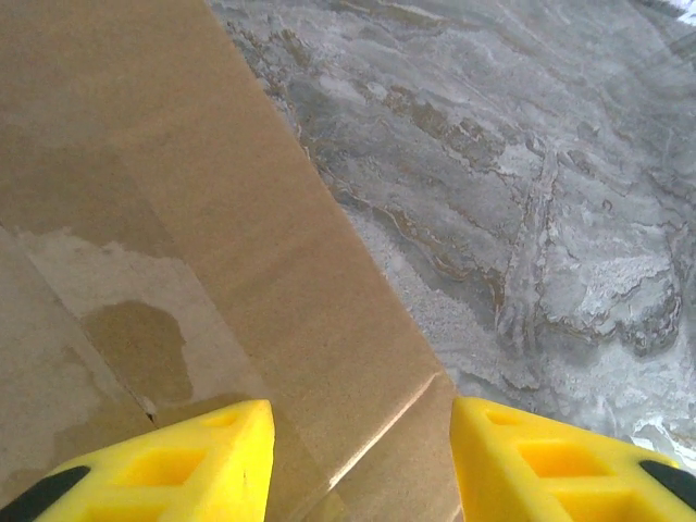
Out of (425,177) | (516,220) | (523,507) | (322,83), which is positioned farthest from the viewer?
(516,220)

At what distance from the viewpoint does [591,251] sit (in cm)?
40.6

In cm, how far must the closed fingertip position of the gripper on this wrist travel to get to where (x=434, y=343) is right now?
23.3

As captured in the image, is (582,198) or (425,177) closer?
(425,177)

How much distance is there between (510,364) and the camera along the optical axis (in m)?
0.344

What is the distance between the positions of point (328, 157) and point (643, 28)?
46.9cm

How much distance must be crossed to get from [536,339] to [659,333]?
17.2 centimetres

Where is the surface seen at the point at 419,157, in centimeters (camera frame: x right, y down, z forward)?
(5.2, -8.3, 33.8)

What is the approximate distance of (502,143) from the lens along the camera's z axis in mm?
380

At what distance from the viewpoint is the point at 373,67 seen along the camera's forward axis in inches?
13.14

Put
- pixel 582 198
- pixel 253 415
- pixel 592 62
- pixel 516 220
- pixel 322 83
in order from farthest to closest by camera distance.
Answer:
pixel 592 62 → pixel 582 198 → pixel 516 220 → pixel 322 83 → pixel 253 415

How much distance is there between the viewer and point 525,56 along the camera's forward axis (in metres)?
0.412

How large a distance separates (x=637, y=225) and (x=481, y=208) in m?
0.211

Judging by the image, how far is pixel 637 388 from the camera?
40.4 cm

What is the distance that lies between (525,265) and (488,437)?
1.065ft

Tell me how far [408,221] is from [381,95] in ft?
0.334

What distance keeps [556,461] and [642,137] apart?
52.6cm

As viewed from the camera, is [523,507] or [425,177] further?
[425,177]

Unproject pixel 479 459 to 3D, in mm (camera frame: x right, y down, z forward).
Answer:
(21, 34, 72)

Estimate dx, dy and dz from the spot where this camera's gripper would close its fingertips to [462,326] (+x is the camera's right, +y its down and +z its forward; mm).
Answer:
(83, 15, 237)

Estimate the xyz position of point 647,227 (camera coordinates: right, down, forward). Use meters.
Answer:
(0.314, -0.036, 0.450)

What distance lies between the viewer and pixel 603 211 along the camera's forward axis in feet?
1.390

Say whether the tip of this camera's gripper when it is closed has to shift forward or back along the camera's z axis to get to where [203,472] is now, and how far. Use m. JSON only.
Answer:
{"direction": "back", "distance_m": 0.031}

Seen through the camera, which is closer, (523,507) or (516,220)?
(523,507)

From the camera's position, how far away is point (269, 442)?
0.090 meters

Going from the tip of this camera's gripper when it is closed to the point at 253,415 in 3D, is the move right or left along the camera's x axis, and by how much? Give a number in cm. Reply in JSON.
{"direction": "left", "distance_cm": 2.0}

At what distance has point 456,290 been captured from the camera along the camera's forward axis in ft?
1.093
